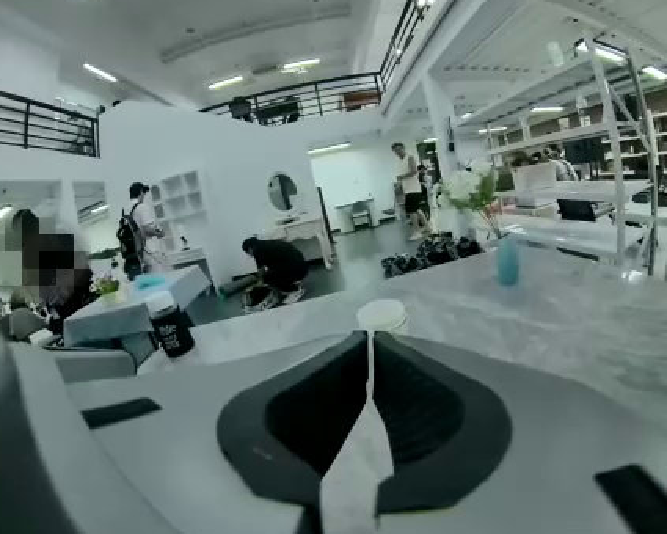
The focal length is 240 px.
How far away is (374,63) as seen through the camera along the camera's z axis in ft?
15.684

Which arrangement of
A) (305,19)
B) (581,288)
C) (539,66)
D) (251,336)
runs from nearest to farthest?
(581,288)
(251,336)
(539,66)
(305,19)

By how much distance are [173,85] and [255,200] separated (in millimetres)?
5261

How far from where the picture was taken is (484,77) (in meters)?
2.529

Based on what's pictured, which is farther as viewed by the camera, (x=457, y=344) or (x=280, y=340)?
(x=280, y=340)

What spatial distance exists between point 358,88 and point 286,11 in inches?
110.57

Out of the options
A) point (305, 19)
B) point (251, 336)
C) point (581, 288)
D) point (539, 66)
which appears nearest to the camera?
point (581, 288)

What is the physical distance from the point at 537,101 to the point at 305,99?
4.688 meters

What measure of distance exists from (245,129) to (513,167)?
374.7 cm

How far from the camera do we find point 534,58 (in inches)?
78.03

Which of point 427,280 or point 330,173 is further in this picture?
point 330,173

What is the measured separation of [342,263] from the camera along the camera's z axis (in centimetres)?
365.2

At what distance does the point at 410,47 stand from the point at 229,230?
148.18 inches

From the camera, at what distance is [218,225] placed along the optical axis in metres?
3.589

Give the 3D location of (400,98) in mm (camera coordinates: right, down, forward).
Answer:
(1121, -2931, 3362)

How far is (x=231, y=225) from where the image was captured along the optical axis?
3.643 metres

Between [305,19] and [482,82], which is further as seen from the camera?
[305,19]

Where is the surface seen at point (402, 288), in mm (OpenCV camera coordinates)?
(191, 63, 652)

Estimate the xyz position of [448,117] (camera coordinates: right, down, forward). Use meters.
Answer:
(1.421, -1.867, 2.375)

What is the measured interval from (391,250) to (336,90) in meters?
4.097

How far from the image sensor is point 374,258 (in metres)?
3.501

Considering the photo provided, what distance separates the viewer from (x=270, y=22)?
4140mm

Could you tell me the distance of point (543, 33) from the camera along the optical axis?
1322 millimetres
